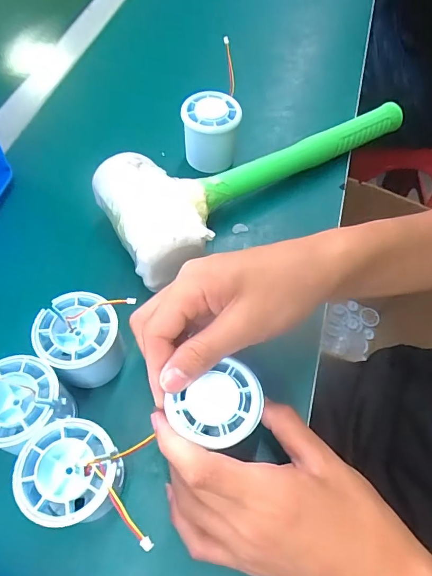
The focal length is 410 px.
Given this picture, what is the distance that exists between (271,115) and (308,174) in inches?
3.99

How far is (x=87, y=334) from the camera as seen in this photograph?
284 millimetres

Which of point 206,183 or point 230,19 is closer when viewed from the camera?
point 206,183

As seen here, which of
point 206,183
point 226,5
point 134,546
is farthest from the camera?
point 226,5

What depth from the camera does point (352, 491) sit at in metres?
0.229

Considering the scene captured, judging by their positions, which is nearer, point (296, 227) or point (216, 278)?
point (216, 278)

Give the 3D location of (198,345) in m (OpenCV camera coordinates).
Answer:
(-0.010, 0.034, 0.238)

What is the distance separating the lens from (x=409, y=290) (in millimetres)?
304

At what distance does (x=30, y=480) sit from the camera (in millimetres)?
227

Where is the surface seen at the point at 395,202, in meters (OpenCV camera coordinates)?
(0.371, -0.177, 0.844)

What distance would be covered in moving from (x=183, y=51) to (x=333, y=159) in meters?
0.849

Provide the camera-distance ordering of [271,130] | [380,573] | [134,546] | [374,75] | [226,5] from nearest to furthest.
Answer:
[380,573] < [134,546] < [271,130] < [374,75] < [226,5]

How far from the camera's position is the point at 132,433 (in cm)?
29.6

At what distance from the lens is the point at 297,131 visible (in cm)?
45.9

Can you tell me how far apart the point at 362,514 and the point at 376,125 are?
0.370 m

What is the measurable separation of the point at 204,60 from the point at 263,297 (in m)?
1.077

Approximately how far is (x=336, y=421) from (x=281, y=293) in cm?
31.3

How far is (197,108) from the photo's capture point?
384mm

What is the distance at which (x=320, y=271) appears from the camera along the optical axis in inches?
9.31

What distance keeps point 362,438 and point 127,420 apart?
299 mm

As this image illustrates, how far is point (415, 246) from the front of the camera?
27.5 cm

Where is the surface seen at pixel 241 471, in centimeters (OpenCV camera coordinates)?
(1.4, 10.0, 22.2)

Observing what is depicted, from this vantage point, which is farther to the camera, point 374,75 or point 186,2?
point 186,2
